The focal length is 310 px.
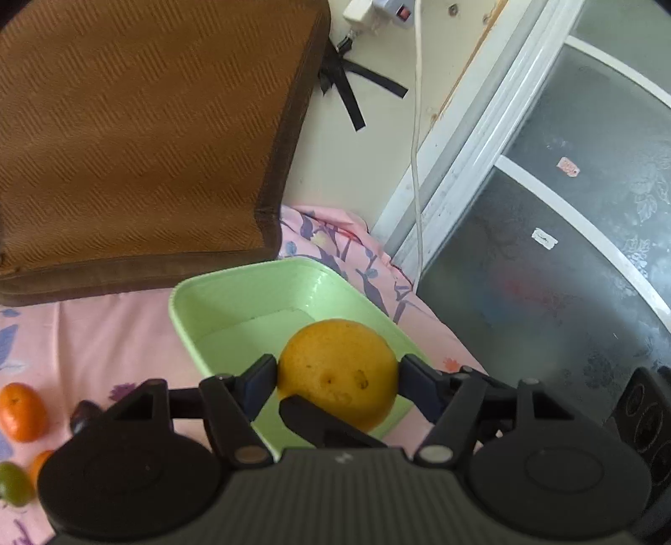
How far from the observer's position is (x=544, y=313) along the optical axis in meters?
0.415

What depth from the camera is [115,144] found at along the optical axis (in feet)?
0.707

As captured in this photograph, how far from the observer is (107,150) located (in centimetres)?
21.4

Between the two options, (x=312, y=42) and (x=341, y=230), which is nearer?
(x=312, y=42)

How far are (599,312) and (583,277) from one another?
0.058 m

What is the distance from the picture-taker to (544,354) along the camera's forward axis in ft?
1.374

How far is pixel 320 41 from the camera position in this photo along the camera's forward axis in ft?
0.874

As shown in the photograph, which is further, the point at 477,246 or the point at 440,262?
the point at 440,262

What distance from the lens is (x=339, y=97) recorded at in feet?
1.175

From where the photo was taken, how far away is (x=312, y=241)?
0.435 metres

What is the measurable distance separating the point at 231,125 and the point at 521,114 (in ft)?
1.407

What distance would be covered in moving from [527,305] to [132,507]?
518mm

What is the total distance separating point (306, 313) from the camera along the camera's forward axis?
1.073 ft

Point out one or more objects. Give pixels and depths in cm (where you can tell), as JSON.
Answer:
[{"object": "glass door", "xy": [565, 235]}, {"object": "dark plum", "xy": [82, 415]}, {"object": "brown woven cushion", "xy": [138, 138], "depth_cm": 22.8}, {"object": "white cable", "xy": [416, 125]}, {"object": "green fruit", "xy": [15, 484]}, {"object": "light green tub", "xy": [251, 310], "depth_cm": 28.3}]

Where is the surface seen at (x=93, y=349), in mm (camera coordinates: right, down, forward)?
(-193, 47, 181)

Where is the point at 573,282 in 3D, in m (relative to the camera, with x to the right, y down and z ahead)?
(0.343, -0.009, 0.375)

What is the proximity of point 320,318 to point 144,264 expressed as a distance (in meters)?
0.191

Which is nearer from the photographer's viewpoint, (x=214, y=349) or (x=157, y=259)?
(x=214, y=349)
